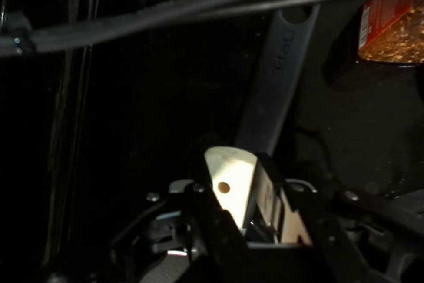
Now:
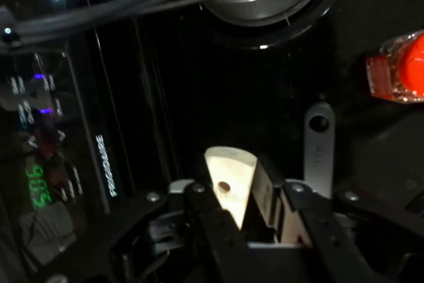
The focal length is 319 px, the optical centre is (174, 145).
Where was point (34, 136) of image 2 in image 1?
out of view
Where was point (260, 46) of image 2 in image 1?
out of view
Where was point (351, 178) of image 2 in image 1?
[300, 163]
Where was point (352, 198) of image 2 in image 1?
on the gripper
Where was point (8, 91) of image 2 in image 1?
out of view
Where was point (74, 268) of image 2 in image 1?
on the gripper
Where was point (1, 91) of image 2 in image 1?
out of view
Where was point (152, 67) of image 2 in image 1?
out of view
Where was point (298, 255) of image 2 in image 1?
on the gripper
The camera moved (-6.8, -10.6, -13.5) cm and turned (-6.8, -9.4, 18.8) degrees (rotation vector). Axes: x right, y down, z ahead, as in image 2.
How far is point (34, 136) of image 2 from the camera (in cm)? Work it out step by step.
In image 1: out of view, so can't triangulate
Depth by eye ≈ 28.5 cm
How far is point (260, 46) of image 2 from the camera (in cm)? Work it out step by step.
In image 1: out of view, so can't triangulate
Depth by eye ≈ 41.0 cm
